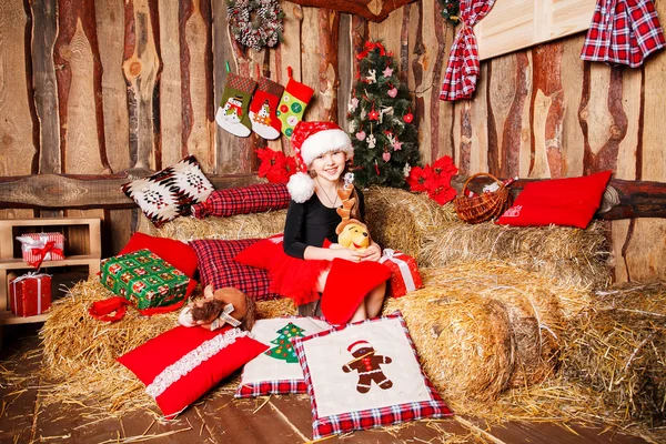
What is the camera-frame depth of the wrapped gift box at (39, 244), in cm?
307.0
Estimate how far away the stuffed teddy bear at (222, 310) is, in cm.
226.6
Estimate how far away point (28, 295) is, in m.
2.87
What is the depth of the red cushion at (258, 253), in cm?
289.3
